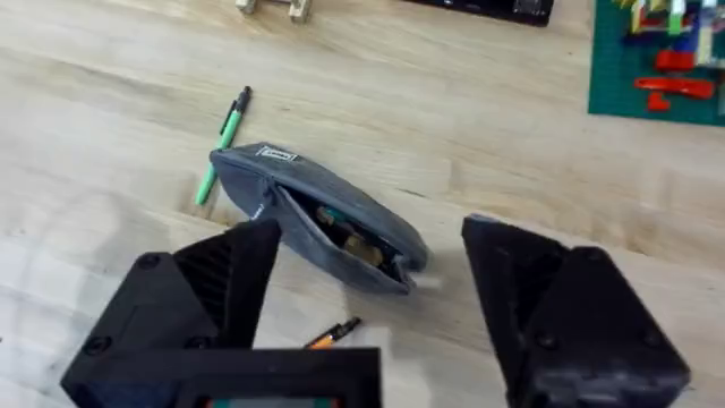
For this image, determine the depth of the surface at (474, 61). Answer in a sentence. Answer: In camera coordinates, the surface at (474, 61) has a depth of 46.1 cm.
Which is nearest the camera out of the surface at (43, 262) and the surface at (483, 347)? Answer in a sentence. Answer: Between the surface at (43, 262) and the surface at (483, 347), the one more in the foreground is the surface at (483, 347).
What distance separates the surface at (274, 64) from the surface at (474, 61)? Answer in a sentence. Answer: The surface at (274, 64) and the surface at (474, 61) are 23.0 cm apart.
Please give distance of the surface at (43, 262) from the surface at (696, 338). Answer in a sentence. Answer: The straight-line distance between the surface at (43, 262) and the surface at (696, 338) is 68.8 cm.
does the surface at (696, 338) exceed 60 cm in distance from the camera Answer: no
